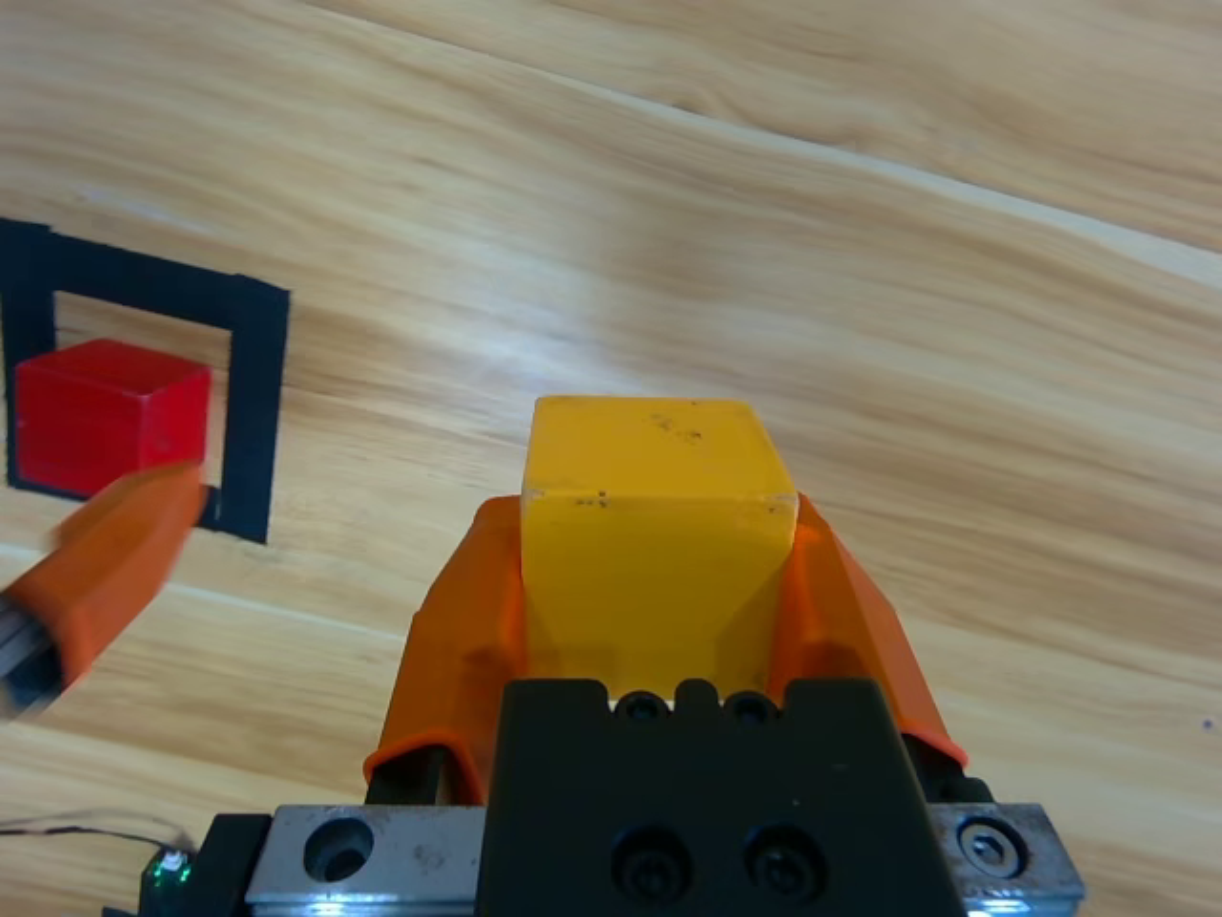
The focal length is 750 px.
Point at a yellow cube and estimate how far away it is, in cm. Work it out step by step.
Position in the image: (659, 501)
Endpoints: (522, 547), (791, 547)
Size in pixels = 791 - 522 = 269 px
Real size ~ 4.3 cm
Depth = focal length * real size / size in pixels = 750 * 4.3 / 269 = 12.0 cm
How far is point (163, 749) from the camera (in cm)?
33.5
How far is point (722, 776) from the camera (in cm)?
7.2
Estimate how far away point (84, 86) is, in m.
0.236
